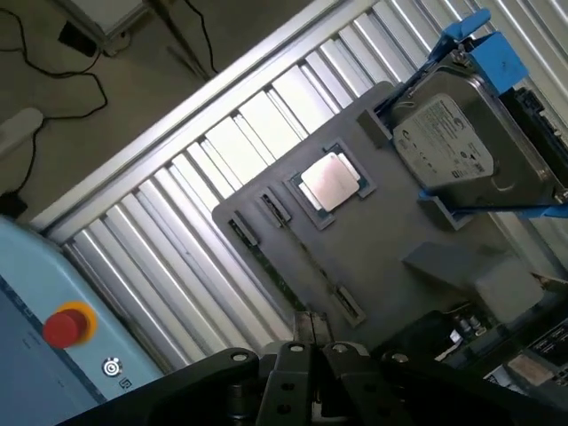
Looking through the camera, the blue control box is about 29.9cm away.
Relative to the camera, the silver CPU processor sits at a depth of 21.5cm.
